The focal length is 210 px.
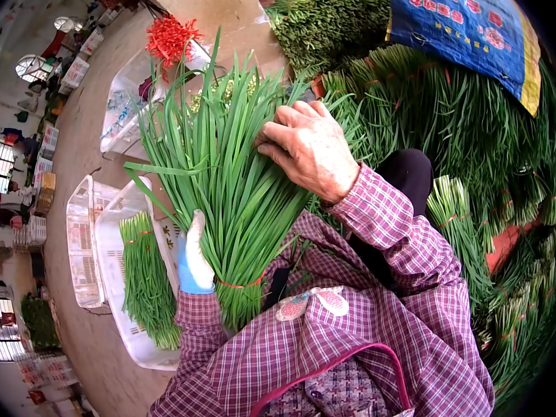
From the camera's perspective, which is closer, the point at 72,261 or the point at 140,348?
the point at 140,348

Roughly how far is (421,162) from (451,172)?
33.2cm

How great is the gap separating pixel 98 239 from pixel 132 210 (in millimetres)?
225

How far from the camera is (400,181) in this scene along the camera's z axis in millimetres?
353

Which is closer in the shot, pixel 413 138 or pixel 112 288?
pixel 413 138

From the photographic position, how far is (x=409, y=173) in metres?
0.344

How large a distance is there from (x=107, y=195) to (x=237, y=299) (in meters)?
1.010

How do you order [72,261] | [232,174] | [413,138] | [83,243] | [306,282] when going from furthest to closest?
[83,243]
[72,261]
[413,138]
[306,282]
[232,174]

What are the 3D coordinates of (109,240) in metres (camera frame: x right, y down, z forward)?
(-0.765, 0.151, 0.742)

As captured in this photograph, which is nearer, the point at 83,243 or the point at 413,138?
the point at 413,138

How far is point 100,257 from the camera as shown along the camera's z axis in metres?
0.668

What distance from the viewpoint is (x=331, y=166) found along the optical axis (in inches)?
8.27

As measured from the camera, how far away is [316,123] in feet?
0.688

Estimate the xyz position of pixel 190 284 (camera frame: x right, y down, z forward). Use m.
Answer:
(-0.134, 0.120, 0.296)

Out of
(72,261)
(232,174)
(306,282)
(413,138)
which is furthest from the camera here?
(72,261)

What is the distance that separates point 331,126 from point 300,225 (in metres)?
0.343

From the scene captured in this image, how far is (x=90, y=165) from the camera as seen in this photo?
4.443 ft

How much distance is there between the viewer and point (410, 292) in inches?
9.85

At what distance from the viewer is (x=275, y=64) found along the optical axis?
2.489 ft

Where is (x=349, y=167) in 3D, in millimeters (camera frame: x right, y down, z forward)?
(76, -43, 216)

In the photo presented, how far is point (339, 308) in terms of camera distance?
266mm

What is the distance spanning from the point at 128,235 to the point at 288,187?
844 millimetres

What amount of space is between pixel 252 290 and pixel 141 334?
0.714 meters
